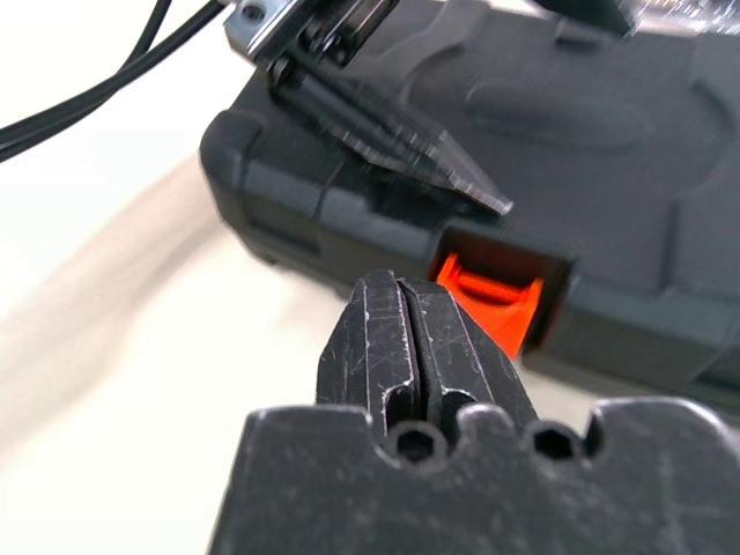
Operator: Would the spot at pixel (174, 223) be more than 10 cm from the camera in this shot?
Robot: yes
Operator: Tell me the distance from the camera to the orange latch at pixel (491, 295).
Robot: ~13.6 cm
Operator: Could you estimate how much farther the spot at pixel (113, 338) is from the camera than the spot at pixel (535, 522)?
Robot: ~15.2 cm
Operator: I need to know if the spot at pixel (290, 86) is closer than 30 cm to the camera.
Robot: yes
Operator: Say how far the spot at pixel (251, 347) is from the orange latch at pixel (491, 295).
Robot: ~10.1 cm
Operator: How far from the spot at pixel (113, 338) is the spot at pixel (306, 333)?
Robot: ~8.3 cm
Operator: camera to the spot at pixel (306, 333) distance pls
Robot: ~18.7 cm
